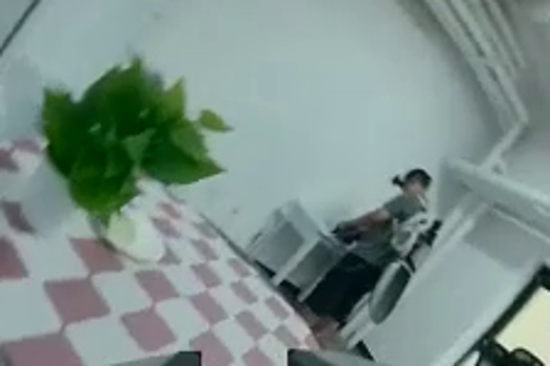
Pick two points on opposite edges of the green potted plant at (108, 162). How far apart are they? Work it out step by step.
Real size ~ 16.4 cm
Edges: (76, 205), (169, 85)
Size in pixels = sqrt((169 - 76)**2 + (205 - 85)**2) = 152 px
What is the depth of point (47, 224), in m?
0.456
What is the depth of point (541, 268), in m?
2.636
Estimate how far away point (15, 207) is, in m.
0.458
